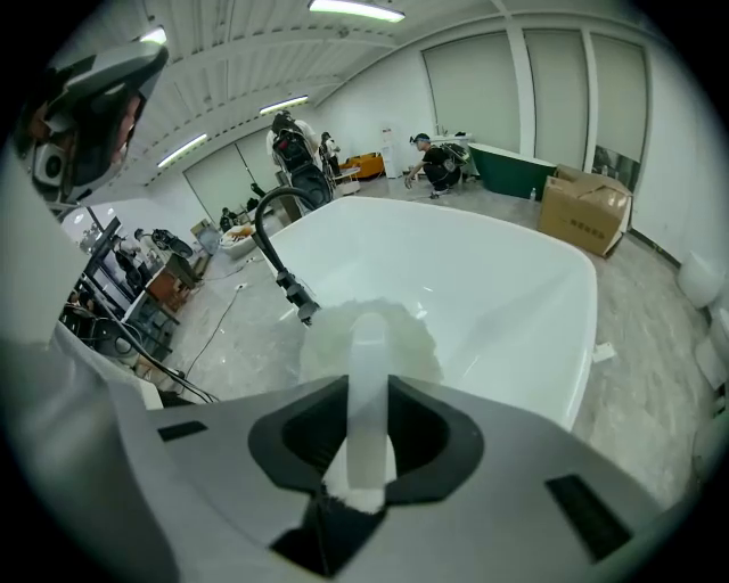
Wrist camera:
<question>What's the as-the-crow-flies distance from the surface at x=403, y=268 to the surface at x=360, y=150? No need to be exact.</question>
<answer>487 cm</answer>
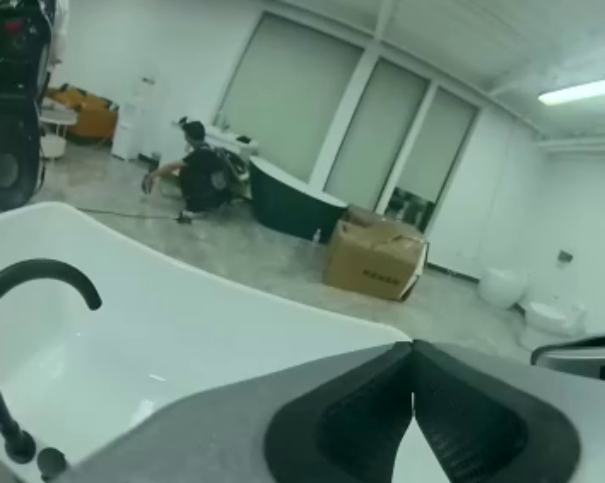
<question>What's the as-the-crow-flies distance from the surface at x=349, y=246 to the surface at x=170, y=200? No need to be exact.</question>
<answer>200 cm</answer>
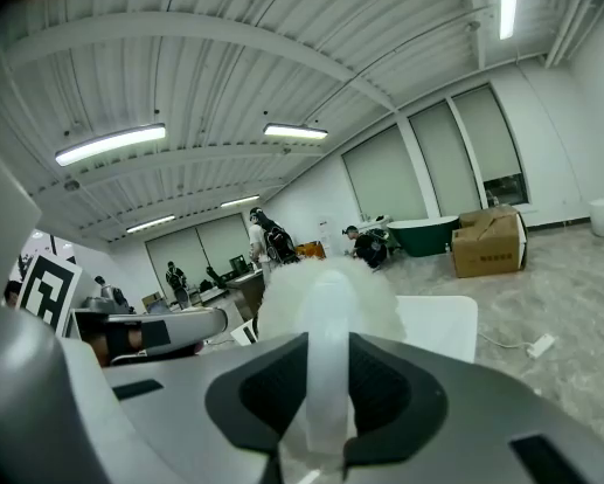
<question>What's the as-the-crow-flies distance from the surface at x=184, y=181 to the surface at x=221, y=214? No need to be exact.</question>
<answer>293 cm</answer>
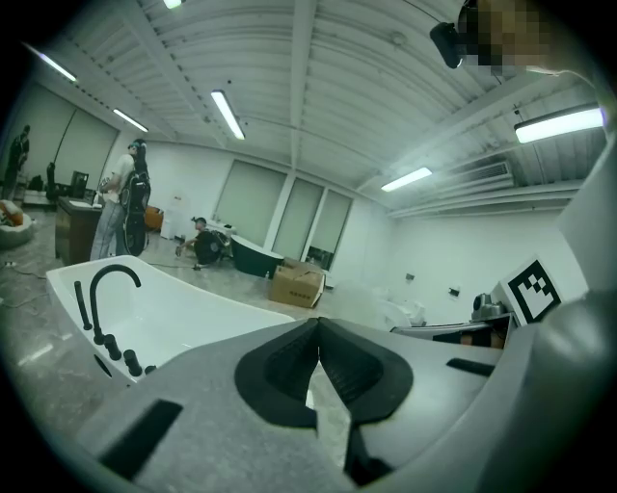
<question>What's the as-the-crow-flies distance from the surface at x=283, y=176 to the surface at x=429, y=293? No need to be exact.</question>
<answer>425 cm</answer>
